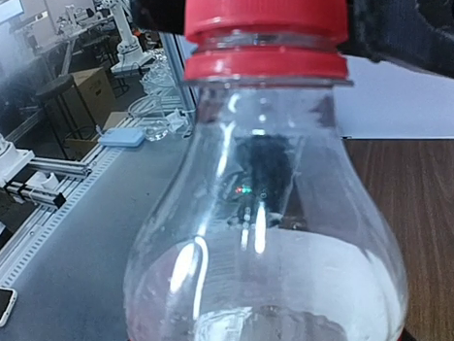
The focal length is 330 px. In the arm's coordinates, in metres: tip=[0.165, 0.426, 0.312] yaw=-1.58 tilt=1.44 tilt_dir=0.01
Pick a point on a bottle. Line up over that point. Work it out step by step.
Bottle: pixel (265, 267)
Going straight down, the gripper lands at: (269, 311)
Error right in the image ≈ 0.006 m
Error up in the image ≈ -0.014 m, ignoring height (the point only appears above the landing spot because of the viewpoint)
Image right, in the arm's axes = (cos(yaw), sin(yaw)) = (cos(-1.58), sin(-1.58)) = (-0.009, -1.000)
Image up, in the arm's axes = (-sin(yaw), cos(yaw)) = (1.000, -0.009)
Move = error right × image right + error up × image up = 0.006 × (-0.009, -1.000) + (-0.014) × (1.000, -0.009) = (-0.014, -0.006) m
New position = tip + move = (0.165, 0.426) + (-0.014, -0.006) = (0.151, 0.420) m
Length of the move = √((-0.014)² + (-0.006)²) = 0.015 m
Already lined up (within 0.02 m)? 0.015 < 0.02, so yes
